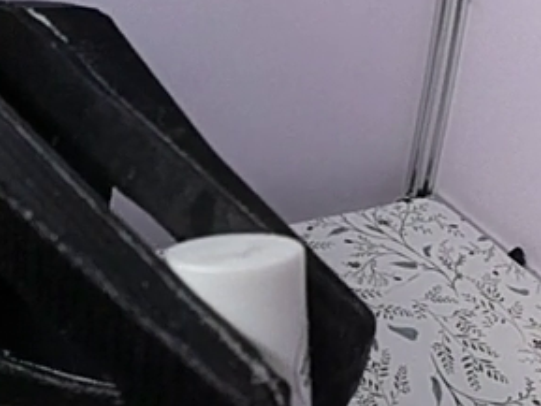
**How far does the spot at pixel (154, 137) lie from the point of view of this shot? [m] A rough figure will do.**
~0.08 m

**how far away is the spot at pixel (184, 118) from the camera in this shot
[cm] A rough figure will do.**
~9 cm

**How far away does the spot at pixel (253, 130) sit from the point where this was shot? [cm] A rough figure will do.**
~76 cm

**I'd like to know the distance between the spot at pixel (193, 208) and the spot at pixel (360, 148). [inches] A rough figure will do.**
~31 in

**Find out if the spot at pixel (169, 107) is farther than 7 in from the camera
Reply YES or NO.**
NO

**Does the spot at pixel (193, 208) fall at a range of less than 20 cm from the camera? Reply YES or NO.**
YES

